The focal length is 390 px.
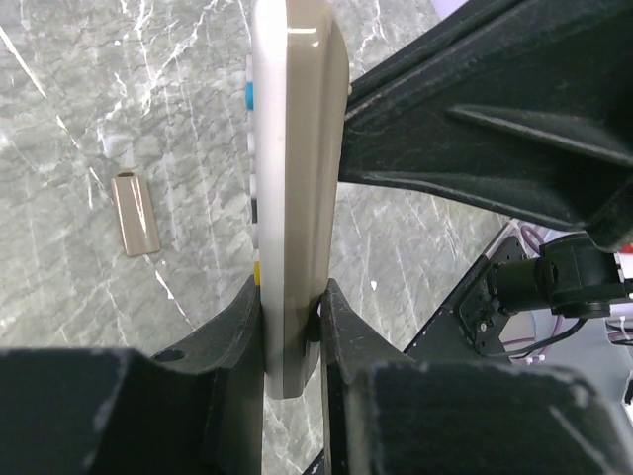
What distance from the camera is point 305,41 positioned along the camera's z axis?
0.07 metres

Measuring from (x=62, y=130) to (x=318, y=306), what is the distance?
0.24 m

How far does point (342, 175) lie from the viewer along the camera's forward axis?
0.11m

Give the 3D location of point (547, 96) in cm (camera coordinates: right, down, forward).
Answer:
(5.5, -3.4, 9.1)

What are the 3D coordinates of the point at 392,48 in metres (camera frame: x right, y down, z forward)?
(0.105, -0.259, 0.523)

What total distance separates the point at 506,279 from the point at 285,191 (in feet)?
1.51

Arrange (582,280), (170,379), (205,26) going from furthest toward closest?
(582,280) > (205,26) > (170,379)

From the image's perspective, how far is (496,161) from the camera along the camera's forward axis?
0.11 metres

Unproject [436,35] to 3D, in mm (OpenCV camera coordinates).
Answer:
(30, -51, 95)

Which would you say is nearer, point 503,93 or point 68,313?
point 503,93

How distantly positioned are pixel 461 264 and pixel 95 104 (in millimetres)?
421

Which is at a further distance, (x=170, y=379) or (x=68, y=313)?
(x=68, y=313)

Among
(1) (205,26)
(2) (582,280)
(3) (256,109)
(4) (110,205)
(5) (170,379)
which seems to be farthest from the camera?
(2) (582,280)

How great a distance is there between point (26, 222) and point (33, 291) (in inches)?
1.71

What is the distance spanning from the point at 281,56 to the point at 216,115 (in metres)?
0.29

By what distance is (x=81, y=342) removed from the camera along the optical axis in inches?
9.35

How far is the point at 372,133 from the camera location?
0.320 feet

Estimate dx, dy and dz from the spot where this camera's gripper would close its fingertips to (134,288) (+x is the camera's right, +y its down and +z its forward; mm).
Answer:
(-118, 15, 113)

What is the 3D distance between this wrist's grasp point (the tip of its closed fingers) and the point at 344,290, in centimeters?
22.3

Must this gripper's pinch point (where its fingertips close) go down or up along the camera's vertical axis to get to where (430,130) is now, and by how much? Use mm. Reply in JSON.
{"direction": "up", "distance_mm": 46}

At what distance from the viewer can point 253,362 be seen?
101 millimetres

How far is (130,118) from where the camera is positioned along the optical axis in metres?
0.29

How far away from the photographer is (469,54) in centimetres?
8.5

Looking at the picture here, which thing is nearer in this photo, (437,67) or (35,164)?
(437,67)

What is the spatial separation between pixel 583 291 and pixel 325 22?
1.396 feet

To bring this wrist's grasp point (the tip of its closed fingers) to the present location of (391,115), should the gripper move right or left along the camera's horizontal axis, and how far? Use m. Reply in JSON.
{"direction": "right", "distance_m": 0.024}

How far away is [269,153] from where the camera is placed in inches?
3.23
